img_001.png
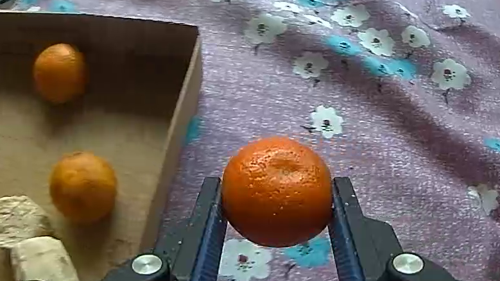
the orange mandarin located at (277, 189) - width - 3.1 centimeters.
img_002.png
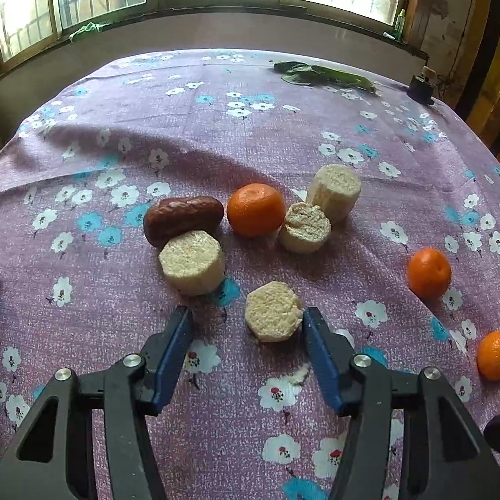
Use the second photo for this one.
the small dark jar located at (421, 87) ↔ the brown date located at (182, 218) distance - 58.4 centimeters.
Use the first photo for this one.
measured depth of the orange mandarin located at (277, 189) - 10.4 centimeters.
